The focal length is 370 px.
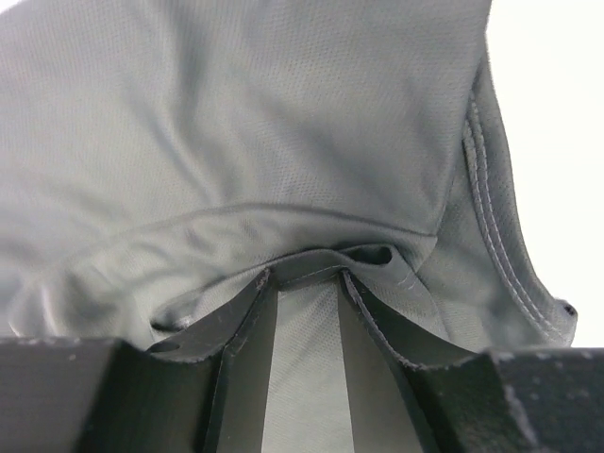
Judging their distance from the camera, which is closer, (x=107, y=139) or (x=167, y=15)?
(x=167, y=15)

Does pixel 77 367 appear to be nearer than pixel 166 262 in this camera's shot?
Yes

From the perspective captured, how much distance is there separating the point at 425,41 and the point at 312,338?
0.395ft

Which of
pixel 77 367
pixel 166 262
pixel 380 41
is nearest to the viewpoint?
pixel 77 367

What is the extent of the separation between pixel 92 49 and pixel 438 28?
11.0cm

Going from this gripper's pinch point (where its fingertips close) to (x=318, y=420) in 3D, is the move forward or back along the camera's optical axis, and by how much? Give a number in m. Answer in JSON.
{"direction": "forward", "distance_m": 0.037}

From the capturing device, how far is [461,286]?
0.144 meters

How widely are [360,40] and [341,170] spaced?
1.58 inches

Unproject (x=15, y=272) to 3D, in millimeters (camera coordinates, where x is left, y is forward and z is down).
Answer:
(138, 172, 19)

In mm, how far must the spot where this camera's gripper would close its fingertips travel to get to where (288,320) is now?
23

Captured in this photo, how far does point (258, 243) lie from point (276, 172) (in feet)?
0.100

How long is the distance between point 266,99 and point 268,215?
40 millimetres

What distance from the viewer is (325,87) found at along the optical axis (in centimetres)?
11.5

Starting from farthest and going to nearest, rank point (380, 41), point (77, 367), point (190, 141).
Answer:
point (190, 141) → point (380, 41) → point (77, 367)

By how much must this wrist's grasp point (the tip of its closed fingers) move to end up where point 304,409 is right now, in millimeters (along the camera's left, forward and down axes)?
(1, 34, 70)

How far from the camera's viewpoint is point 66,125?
0.137m

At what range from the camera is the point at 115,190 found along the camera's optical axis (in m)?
0.146

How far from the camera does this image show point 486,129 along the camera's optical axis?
117mm

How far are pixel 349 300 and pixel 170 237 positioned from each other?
80 mm

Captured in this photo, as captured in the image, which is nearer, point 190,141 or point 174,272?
point 190,141

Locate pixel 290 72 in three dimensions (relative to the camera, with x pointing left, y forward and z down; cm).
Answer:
(0.6, 11.4, -4.9)

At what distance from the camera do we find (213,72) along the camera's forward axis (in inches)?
4.72

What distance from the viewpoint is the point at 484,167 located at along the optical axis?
0.122 meters

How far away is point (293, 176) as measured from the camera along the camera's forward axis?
0.422 feet

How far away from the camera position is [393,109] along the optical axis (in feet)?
0.382

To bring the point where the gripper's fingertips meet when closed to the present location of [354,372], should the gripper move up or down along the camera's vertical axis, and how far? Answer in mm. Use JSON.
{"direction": "down", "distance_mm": 20}

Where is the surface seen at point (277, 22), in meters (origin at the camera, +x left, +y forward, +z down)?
(0.009, 0.109, -0.062)
